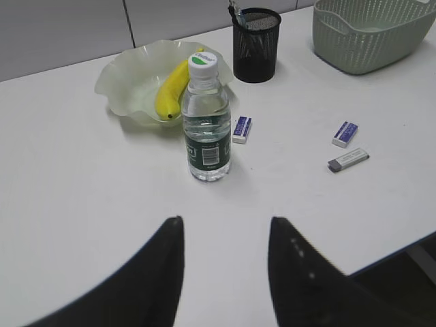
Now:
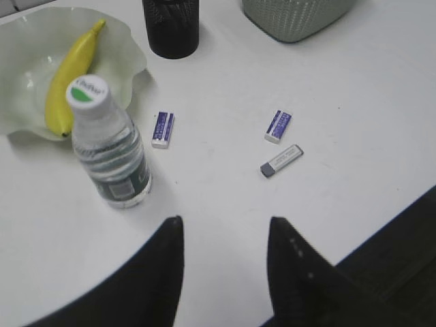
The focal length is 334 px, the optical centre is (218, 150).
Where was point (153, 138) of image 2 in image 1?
[234, 134]
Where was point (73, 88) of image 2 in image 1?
[193, 57]
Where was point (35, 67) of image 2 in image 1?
[146, 83]
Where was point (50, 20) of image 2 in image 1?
[162, 49]
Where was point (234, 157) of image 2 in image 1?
[303, 154]
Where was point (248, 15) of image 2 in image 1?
[319, 55]
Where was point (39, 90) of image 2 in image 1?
[147, 99]
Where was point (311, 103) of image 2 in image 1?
[377, 119]
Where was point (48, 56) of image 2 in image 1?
[157, 76]
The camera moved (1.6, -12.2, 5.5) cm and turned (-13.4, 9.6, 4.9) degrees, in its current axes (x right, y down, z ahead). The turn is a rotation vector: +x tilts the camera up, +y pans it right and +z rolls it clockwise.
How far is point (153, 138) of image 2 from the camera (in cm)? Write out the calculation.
Same point in image 1: (234, 134)
Lens distortion: small
Without the rotation = (234, 134) rotated by (13.4, -9.6, -4.9) degrees = (172, 54)
Parallax in y = 54 − 138 = -84 px
Pixels from centre = 54 − 150 = -96 px
Depth = (focal length × move down − pixels from centre × move ahead) ÷ parallax = (334 × (-12.2) − (-96) × 5.5) ÷ (-84) = (-4074.8 − (-528)) ÷ (-84) = -3546.8 ÷ (-84) = 42.2 cm
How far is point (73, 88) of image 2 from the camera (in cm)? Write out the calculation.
Same point in image 1: (193, 57)
Lens distortion: small
Without the rotation = (193, 57) rotated by (13.4, -9.6, -4.9) degrees = (117, -34)
Parallax in y = -34 − 88 = -122 px
Pixels from centre = -34 − 150 = -184 px
Depth = (focal length × move down − pixels from centre × move ahead) ÷ parallax = (334 × (-12.2) − (-184) × 5.5) ÷ (-122) = (-4074.8 − (-1012)) ÷ (-122) = -3062.8 ÷ (-122) = 25.1 cm
